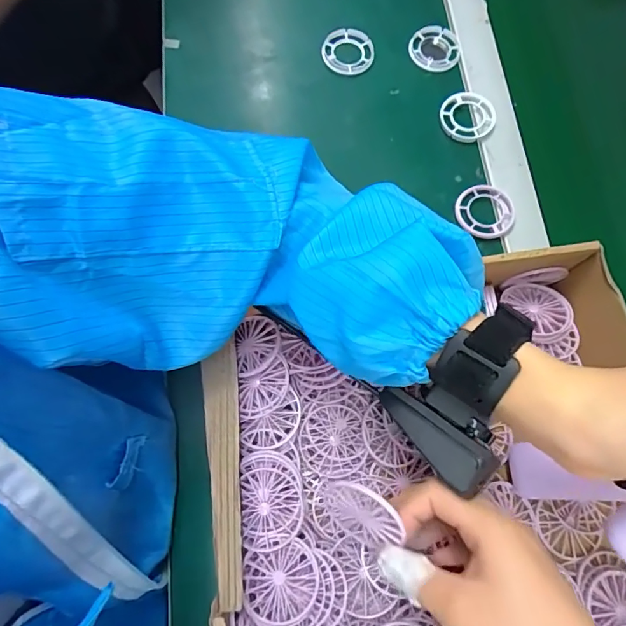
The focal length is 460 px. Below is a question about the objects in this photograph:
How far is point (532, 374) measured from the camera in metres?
0.217

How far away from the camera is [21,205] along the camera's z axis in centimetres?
20.4

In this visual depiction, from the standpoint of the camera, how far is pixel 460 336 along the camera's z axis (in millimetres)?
233

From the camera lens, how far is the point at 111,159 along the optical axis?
0.229 m

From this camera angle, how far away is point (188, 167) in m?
0.251

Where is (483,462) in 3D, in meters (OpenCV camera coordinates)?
(0.087, 0.076, 0.237)

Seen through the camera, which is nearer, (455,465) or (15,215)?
(15,215)

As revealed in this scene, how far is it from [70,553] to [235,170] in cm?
20.3

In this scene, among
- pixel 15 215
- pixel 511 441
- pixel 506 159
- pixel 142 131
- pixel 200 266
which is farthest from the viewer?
pixel 506 159

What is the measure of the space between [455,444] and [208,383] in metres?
0.163

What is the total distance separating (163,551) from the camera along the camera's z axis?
0.314m

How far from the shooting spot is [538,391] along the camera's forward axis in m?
0.212

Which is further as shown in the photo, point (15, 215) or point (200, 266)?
point (200, 266)

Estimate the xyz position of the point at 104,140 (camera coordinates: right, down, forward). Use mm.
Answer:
(-105, -87, 233)

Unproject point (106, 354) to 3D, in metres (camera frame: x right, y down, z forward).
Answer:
(-0.099, 0.020, 0.223)

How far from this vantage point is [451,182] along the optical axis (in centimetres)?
44.1

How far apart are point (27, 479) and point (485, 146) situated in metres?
0.450

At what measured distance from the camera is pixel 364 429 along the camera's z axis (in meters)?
0.344

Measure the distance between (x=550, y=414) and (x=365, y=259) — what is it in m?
0.110

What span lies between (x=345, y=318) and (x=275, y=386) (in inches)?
4.77

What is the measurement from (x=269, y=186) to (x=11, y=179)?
123 mm

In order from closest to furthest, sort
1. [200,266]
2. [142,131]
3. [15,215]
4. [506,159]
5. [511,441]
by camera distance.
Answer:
[15,215], [142,131], [200,266], [511,441], [506,159]

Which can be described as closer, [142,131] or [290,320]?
[142,131]
